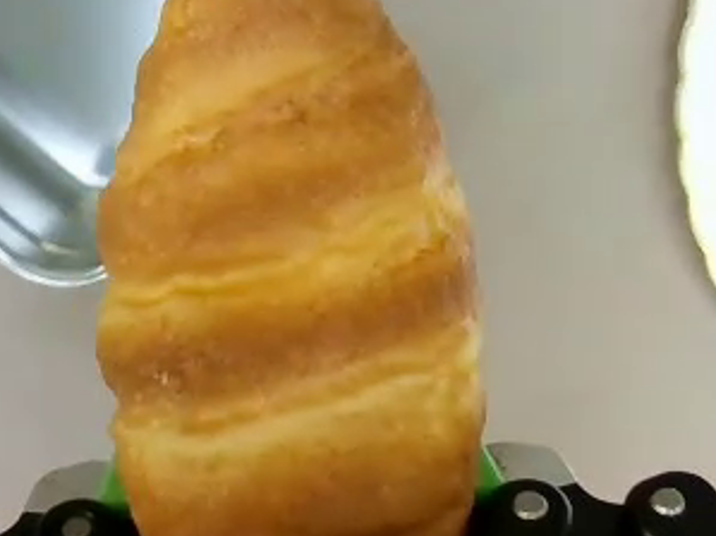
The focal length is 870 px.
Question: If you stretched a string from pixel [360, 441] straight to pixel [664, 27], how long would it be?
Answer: Roughly 0.214 metres

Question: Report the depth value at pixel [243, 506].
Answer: Roughly 0.102 metres

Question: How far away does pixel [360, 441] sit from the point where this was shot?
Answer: Roughly 0.102 metres

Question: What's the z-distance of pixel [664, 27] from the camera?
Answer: Roughly 0.265 metres

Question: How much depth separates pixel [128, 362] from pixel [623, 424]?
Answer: Roughly 0.212 metres

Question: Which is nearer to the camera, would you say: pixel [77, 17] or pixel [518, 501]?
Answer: Pixel [518, 501]

